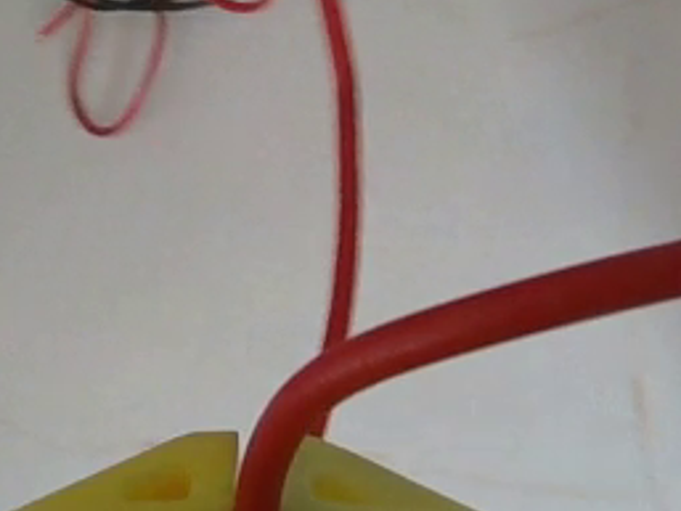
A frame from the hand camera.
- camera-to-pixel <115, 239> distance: 39 cm
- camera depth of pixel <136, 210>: 39 cm
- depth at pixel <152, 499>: 8 cm
